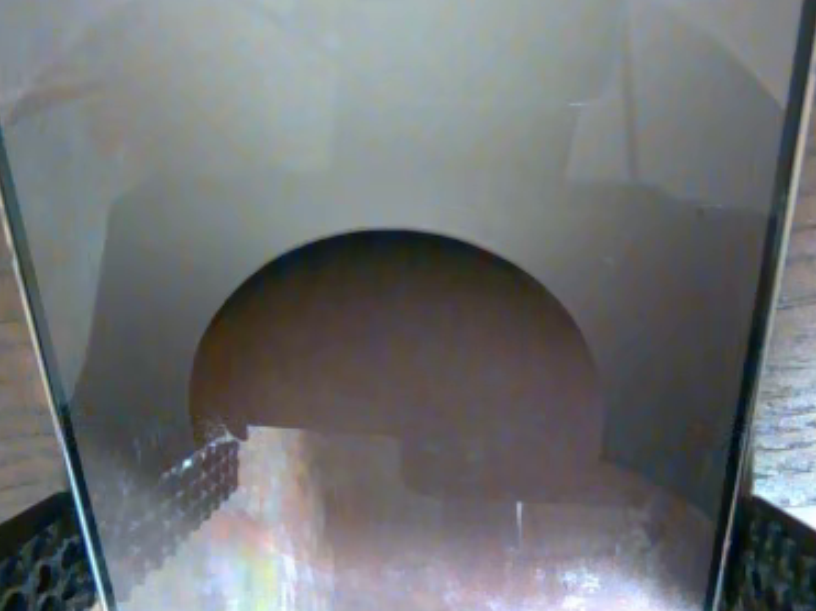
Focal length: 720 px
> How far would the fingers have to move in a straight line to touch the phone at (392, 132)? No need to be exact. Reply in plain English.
Distance from the claw tips to the phone at (392, 132) is estimated at 6 centimeters.
